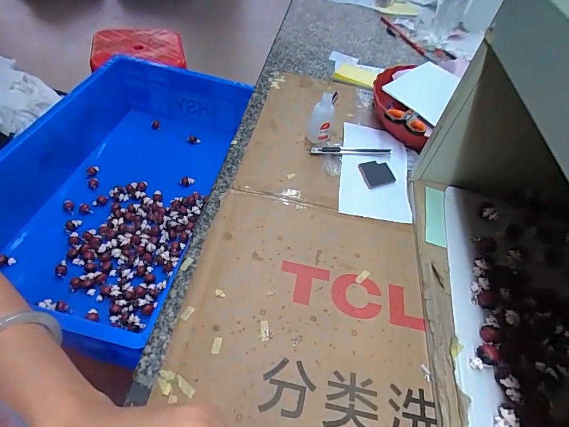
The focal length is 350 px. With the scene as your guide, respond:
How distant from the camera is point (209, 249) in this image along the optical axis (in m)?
0.416

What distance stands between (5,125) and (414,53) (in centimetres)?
98.4

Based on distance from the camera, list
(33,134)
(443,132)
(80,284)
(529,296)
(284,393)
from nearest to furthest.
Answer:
(284,393)
(529,296)
(443,132)
(80,284)
(33,134)

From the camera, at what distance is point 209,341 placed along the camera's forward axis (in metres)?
0.344

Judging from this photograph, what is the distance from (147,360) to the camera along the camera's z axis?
331 mm

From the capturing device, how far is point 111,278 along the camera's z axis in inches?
24.95

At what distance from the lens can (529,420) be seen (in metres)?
0.308

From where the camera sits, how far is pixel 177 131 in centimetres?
104.2

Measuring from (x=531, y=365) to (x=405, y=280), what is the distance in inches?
5.58

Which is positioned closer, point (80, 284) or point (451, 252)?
point (451, 252)

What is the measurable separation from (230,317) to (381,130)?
1.374ft

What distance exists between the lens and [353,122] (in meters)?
0.629

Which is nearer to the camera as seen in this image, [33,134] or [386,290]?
[386,290]

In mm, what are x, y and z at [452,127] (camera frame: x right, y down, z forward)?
(218, -112, 449)

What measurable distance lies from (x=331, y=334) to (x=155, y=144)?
0.926 metres

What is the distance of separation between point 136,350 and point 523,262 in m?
0.496

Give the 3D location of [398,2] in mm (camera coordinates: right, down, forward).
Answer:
(388, -715, 1169)

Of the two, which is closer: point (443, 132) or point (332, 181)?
point (443, 132)

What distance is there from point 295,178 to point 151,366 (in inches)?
12.06

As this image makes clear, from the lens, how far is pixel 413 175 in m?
0.517

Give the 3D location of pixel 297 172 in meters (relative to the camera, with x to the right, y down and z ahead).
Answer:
(0.020, -0.062, 0.516)

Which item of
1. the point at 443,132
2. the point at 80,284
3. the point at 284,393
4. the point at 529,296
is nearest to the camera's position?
the point at 284,393

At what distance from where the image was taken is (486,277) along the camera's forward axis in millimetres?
403
